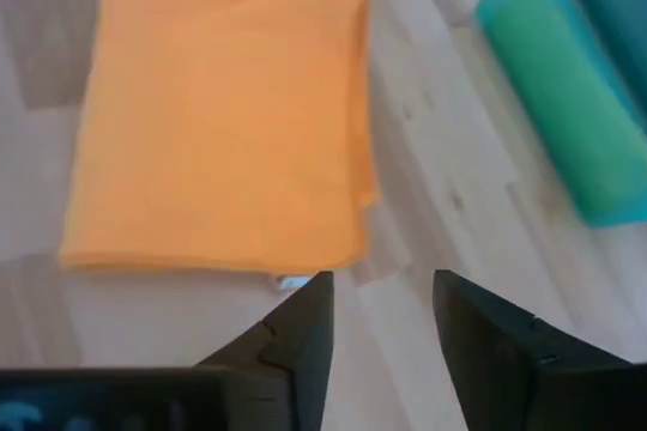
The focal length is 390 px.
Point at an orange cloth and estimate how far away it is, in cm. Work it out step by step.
Pixel: (223, 172)
Opposite edges: (78, 136), (369, 136)
Apparent size = 369 - 78 = 291 px
Real size ≈ 17.0 cm
Depth = focal length · real size / apparent size = 390 · 17.0 / 291 = 22.8 cm
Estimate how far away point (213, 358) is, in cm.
6.1
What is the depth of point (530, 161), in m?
0.330
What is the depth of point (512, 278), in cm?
28.2
